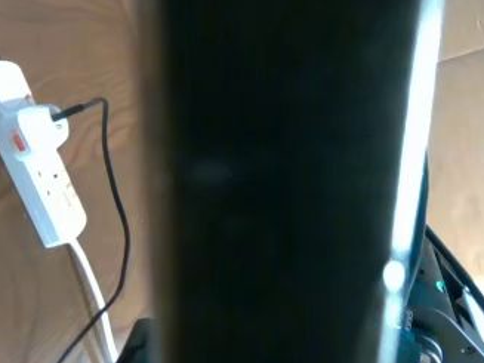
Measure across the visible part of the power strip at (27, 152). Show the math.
Real span ≈ 6.8 cm
Endpoints: (5, 163), (67, 133)
Span in the image = √((67 - 5)² + (163 - 133)²) = 69 px
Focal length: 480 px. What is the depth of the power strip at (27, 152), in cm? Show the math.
Distance from the camera = focal length × real span / span in the image = 480 × 6.8 / 69 = 47.3 cm
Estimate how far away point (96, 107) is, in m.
0.704
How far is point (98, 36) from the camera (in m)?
0.763
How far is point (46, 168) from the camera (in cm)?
52.5
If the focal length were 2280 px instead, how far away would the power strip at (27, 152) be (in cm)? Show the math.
Distance from the camera = focal length × real span / span in the image = 2280 × 6.8 / 69 = 224.7 cm
